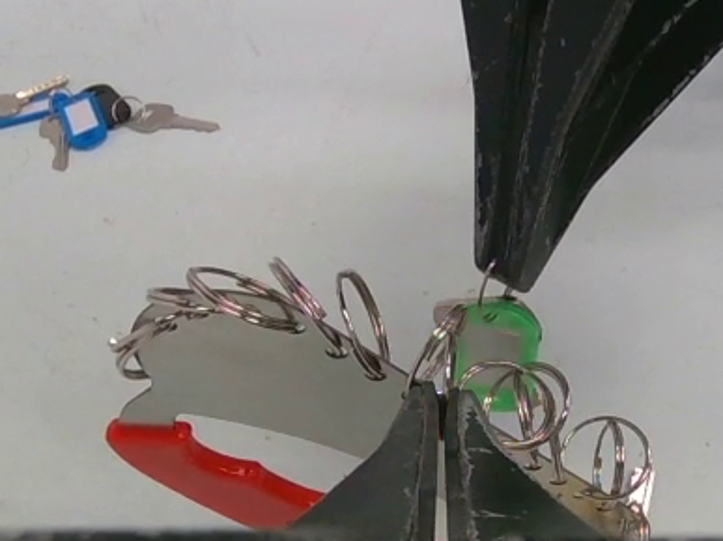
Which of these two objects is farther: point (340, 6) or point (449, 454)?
point (340, 6)

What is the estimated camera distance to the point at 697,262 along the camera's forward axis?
0.319 meters

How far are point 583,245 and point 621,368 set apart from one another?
0.071m

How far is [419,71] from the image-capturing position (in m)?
0.447

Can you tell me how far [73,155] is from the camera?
0.429 metres

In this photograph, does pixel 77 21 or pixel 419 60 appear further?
pixel 77 21

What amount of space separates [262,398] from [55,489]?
0.546 feet

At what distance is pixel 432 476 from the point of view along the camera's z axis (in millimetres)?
100

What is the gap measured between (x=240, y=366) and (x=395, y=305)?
173 millimetres

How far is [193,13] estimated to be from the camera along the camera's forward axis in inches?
20.44

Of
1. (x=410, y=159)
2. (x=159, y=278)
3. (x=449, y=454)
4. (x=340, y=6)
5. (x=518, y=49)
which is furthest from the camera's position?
(x=340, y=6)

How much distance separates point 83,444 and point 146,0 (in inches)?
13.75

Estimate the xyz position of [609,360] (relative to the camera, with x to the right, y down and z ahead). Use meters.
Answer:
(0.103, 0.037, 0.291)

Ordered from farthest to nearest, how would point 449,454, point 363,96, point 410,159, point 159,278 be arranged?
point 363,96, point 410,159, point 159,278, point 449,454

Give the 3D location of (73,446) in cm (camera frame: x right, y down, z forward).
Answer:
(-11.4, 7.1, 30.2)

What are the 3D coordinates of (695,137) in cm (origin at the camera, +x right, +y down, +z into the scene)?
(17.9, -7.2, 37.6)

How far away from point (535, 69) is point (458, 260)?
0.210 meters

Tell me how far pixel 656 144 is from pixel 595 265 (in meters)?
0.096

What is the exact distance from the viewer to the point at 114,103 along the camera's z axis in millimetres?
447

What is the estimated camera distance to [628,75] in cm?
14.6

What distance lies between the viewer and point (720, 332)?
292 mm

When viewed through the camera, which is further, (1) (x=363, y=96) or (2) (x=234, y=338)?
(1) (x=363, y=96)

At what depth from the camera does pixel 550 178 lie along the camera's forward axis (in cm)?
14.2
